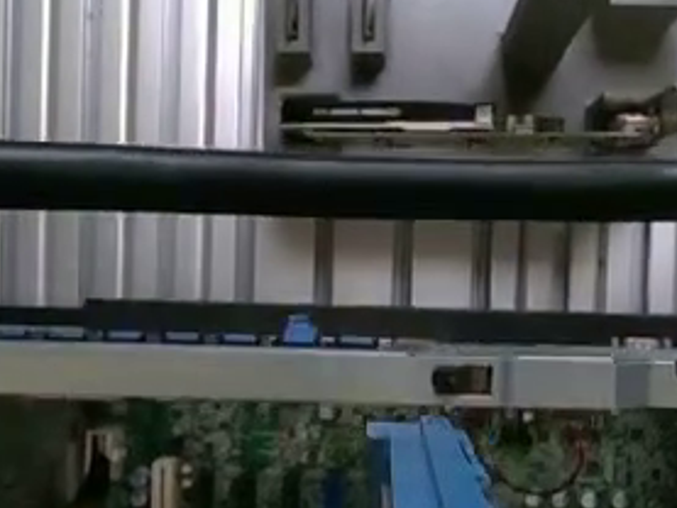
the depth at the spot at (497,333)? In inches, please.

18.3

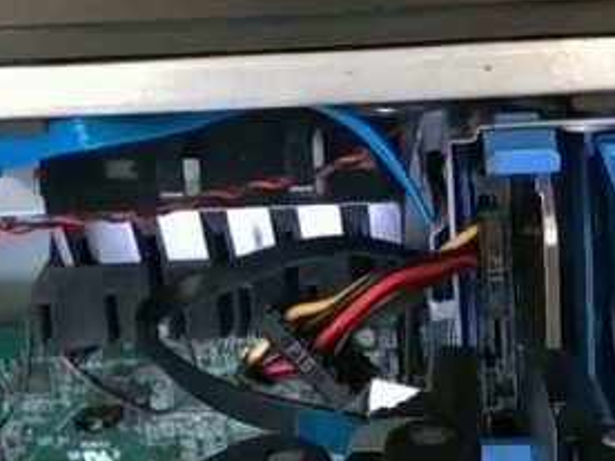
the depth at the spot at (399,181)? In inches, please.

9.7

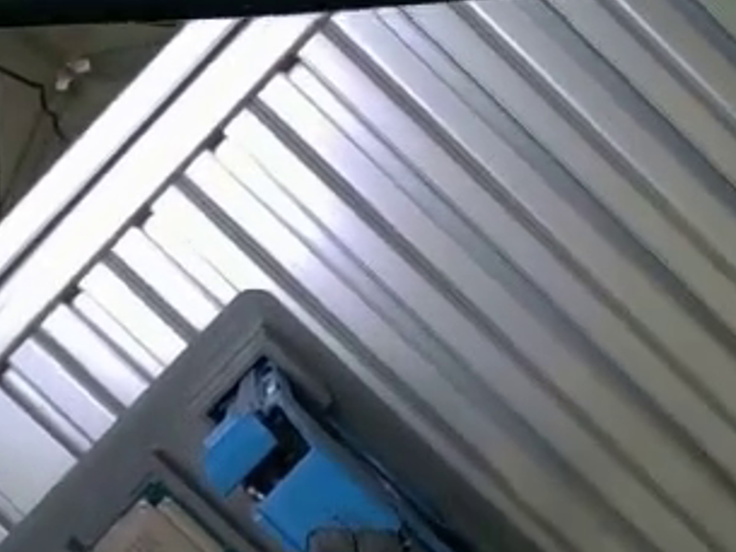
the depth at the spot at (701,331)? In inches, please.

14.8

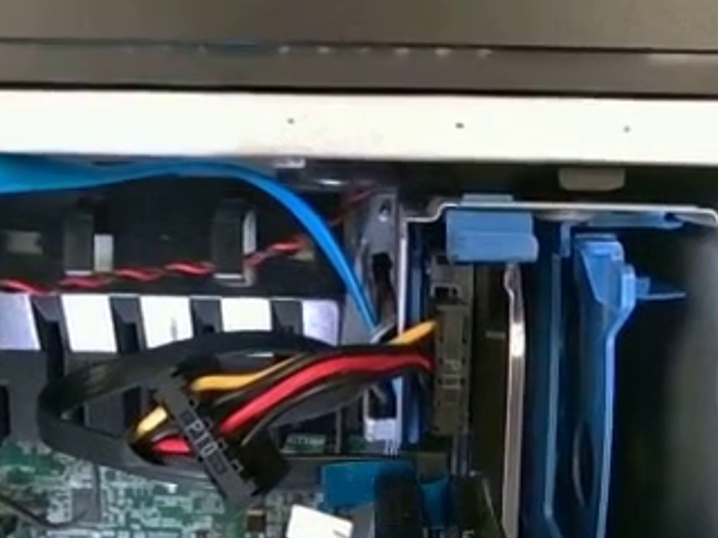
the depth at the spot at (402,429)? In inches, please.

8.7

